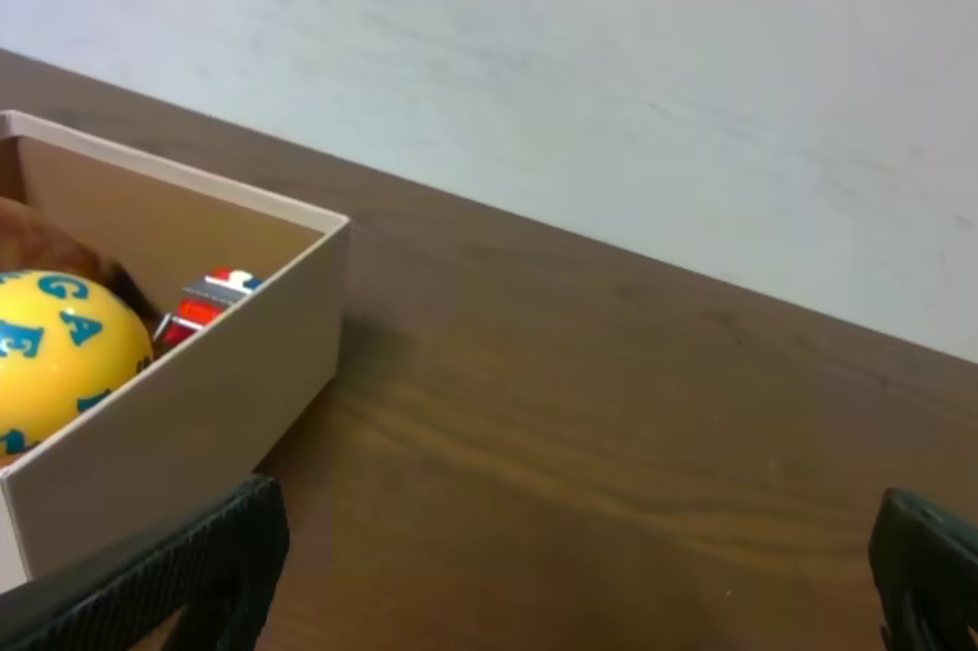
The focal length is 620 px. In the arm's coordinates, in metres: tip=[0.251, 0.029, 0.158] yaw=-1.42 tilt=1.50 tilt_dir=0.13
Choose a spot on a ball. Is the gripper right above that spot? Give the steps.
Ball: at (38, 349)
Spot straight below the gripper: below the image
Gap right in the image ≈ -0.156 m
Gap up in the image ≈ 0.092 m
Image right, in the arm's axes = (cos(yaw), sin(yaw)) = (cos(-1.42), sin(-1.42)) = (0.150, -0.989)
Image up, in the arm's axes = (-sin(yaw), cos(yaw)) = (0.989, 0.150)
Move = gap right · image right + gap up · image up = -0.156 · (0.150, -0.989) + 0.092 · (0.989, 0.150) = (0.068, 0.168) m
Target = tip + move = (0.251, 0.029) + (0.068, 0.168) = (0.319, 0.197) m
Length of the move = √(0.068² + 0.168²) = 0.181 m
Lined up (within 0.02 m)? 0.181 ≥ 0.02, so no
